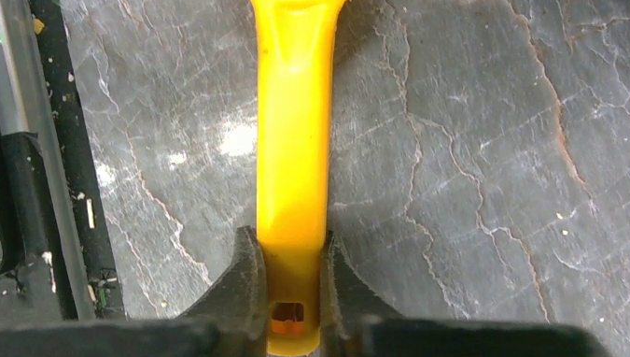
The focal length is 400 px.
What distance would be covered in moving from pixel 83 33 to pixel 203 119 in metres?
0.058

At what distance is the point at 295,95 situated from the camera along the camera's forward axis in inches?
4.65

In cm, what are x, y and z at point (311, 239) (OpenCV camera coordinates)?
(-0.1, 1.9, 12.4)

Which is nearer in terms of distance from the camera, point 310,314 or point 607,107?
point 310,314

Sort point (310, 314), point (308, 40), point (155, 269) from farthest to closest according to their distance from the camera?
point (155, 269)
point (308, 40)
point (310, 314)

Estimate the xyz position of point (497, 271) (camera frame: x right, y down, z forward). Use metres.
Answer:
(0.071, 0.036, 0.157)

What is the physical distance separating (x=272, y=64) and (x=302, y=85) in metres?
0.011

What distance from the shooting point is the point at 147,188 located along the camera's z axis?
15.4 cm

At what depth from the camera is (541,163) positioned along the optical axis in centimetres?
16.0

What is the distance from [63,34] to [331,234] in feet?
0.436

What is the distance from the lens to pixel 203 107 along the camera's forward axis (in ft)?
0.512

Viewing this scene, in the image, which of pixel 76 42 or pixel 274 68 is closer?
pixel 274 68

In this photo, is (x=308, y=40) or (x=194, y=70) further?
(x=194, y=70)

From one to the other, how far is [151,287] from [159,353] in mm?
133

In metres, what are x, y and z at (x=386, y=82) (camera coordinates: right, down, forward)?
(0.028, -0.037, 0.159)

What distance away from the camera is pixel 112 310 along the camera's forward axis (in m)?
0.155

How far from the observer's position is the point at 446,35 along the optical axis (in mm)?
161

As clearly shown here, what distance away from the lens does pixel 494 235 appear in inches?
6.21

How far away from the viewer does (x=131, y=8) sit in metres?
0.157

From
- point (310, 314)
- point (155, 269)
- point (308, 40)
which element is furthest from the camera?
point (155, 269)

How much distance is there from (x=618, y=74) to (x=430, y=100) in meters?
0.075

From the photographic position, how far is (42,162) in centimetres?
15.5
